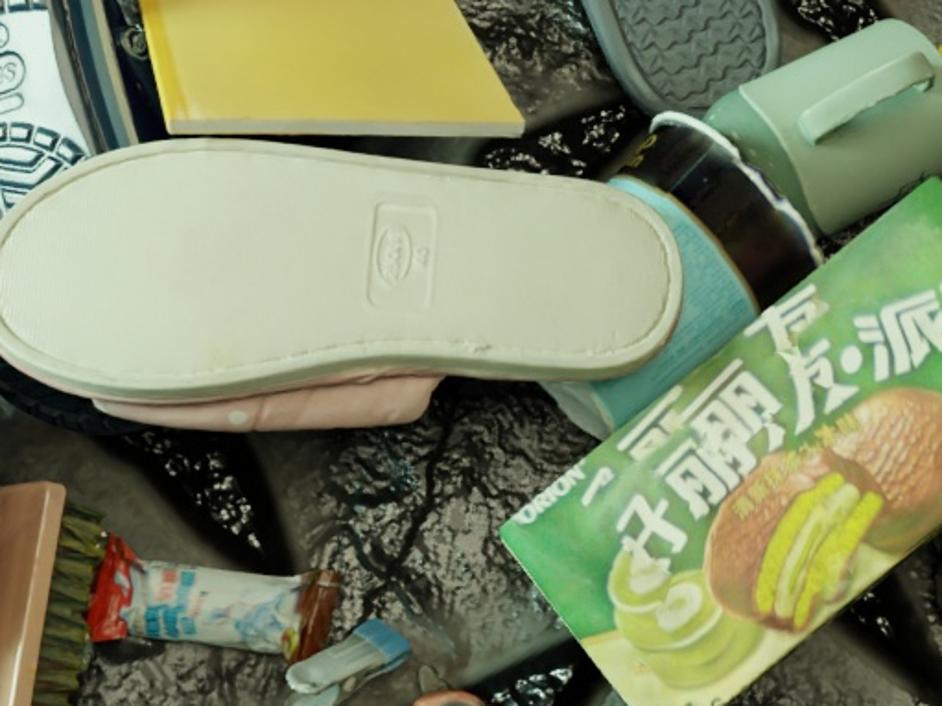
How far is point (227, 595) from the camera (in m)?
0.684
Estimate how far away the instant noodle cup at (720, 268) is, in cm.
75.1
